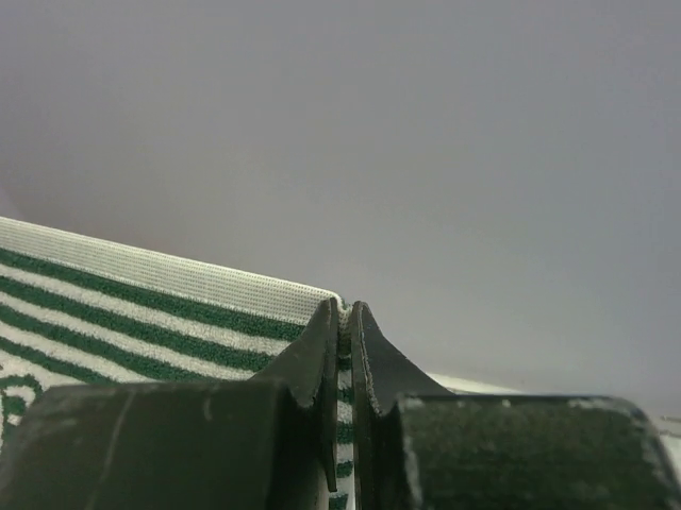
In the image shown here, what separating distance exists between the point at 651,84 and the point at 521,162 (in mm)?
124

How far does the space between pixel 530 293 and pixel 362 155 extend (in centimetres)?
29.1

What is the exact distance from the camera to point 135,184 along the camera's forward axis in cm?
62.4

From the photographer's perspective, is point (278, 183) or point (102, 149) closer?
point (278, 183)

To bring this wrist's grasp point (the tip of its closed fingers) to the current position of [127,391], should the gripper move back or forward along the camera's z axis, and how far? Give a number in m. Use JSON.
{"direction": "back", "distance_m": 0.116}

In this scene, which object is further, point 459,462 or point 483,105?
point 483,105

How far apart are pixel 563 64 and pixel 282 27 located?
0.270m

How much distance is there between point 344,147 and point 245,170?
0.475 feet

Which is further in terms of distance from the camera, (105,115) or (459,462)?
(105,115)

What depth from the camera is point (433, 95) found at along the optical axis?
0.420 metres

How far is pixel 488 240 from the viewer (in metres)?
0.518

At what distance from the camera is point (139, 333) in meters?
0.160

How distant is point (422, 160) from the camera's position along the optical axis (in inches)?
18.52

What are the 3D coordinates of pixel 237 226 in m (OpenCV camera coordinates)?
(-0.166, -0.052, 0.624)

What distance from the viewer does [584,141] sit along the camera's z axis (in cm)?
40.8

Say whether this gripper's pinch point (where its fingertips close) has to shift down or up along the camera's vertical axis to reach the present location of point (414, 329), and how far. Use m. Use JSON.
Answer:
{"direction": "down", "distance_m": 0.093}

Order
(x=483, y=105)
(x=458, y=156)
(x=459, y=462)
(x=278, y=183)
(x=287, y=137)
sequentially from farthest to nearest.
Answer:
(x=278, y=183)
(x=287, y=137)
(x=458, y=156)
(x=483, y=105)
(x=459, y=462)

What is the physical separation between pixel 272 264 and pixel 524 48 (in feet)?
1.459

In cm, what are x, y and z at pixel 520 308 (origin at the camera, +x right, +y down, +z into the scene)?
(24.0, 6.6, 58.2)

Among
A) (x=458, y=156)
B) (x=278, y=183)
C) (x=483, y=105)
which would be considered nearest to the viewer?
(x=483, y=105)

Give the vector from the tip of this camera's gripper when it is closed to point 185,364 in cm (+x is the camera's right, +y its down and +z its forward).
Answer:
(-6.0, 2.1, 0.6)

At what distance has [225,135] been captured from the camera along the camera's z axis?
0.520m

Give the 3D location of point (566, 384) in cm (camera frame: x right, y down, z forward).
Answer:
(35.0, 19.8, 66.8)

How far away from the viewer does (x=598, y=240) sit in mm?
476

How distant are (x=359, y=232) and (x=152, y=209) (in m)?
0.334

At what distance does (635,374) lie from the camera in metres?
0.609

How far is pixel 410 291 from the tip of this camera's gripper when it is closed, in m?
0.478
